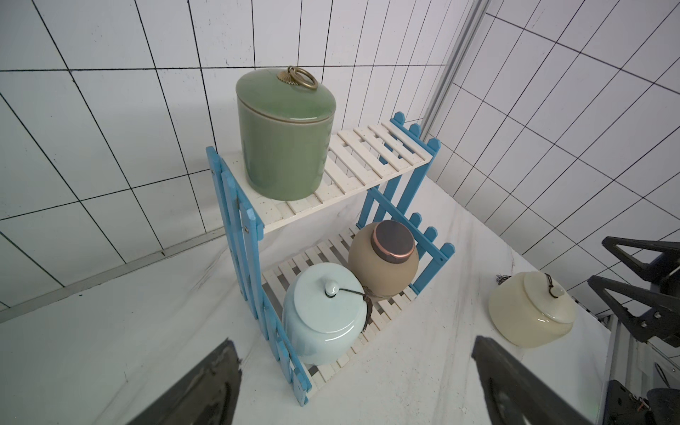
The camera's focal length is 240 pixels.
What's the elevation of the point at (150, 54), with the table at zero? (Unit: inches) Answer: 11.8 inches.
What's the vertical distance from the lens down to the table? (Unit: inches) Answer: 17.5 inches.
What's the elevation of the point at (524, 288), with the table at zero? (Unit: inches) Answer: 4.3 inches.
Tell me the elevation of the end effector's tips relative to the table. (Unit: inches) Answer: 13.5 inches.
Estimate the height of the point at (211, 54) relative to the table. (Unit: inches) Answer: 11.9 inches.
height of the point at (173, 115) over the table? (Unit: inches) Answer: 9.2 inches.
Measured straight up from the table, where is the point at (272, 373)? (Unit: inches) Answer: 0.0 inches.
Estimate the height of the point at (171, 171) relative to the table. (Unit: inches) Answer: 6.0 inches.
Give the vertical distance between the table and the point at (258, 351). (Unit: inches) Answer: 0.0 inches.
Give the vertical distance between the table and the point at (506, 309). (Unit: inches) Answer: 2.5 inches.
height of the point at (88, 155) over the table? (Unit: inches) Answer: 7.8 inches.
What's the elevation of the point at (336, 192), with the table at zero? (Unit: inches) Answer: 10.5 inches.
